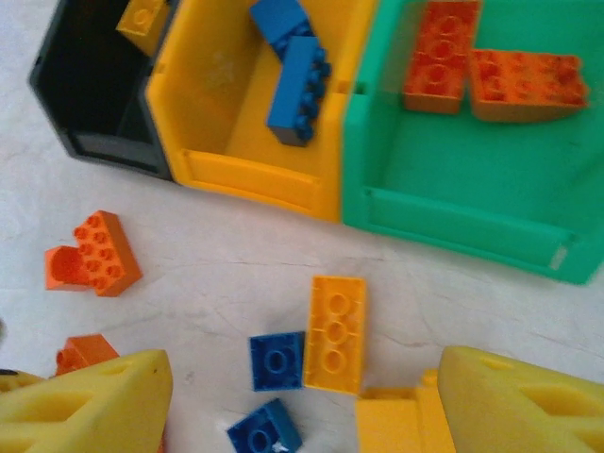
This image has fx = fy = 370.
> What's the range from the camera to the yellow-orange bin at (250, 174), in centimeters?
Around 22.4 cm
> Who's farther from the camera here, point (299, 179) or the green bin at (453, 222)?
Point (299, 179)
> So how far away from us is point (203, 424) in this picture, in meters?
Around 0.252 m
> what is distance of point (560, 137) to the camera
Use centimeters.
Around 20.8 cm
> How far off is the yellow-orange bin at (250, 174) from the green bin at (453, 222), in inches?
Around 4.6 in
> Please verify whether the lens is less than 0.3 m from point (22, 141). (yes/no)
No
